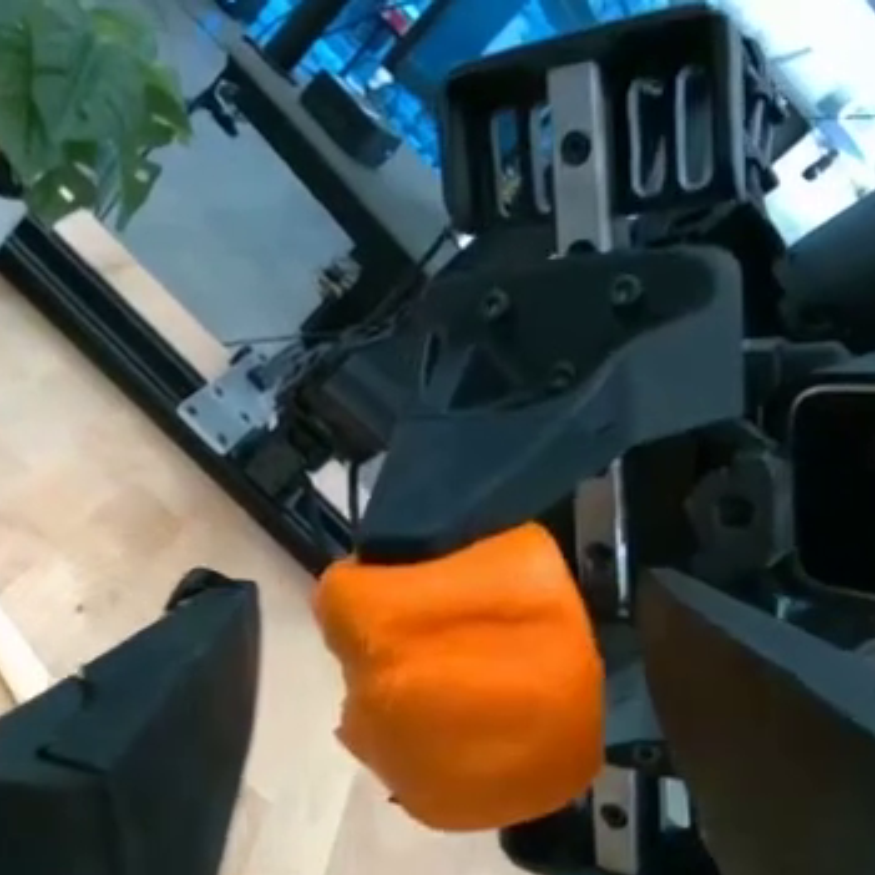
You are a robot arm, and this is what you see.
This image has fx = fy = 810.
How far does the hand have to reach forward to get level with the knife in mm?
238 mm
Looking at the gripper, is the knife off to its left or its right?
left
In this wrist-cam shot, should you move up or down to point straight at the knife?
down
